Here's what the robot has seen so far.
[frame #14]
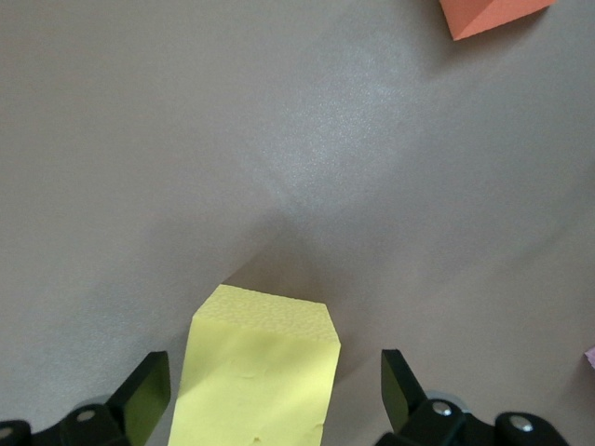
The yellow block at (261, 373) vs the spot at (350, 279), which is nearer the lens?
The yellow block at (261, 373).
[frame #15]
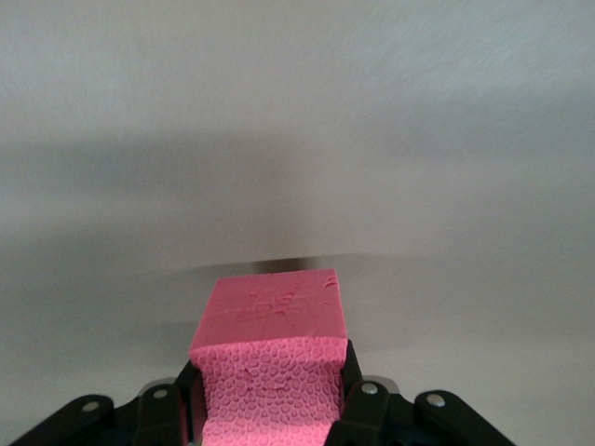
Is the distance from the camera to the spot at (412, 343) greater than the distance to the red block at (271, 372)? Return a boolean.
True
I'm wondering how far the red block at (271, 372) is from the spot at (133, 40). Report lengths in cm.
16.7 cm.
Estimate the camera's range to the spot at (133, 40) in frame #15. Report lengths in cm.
17.6 cm.
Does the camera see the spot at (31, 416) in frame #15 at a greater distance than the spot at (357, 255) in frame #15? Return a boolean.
True
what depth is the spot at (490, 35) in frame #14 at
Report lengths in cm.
20.0 cm.
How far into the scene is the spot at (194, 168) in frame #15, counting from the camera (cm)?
19.4 cm.
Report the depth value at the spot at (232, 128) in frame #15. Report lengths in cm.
18.8 cm.
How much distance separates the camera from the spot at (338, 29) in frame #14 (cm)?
19.7 cm.
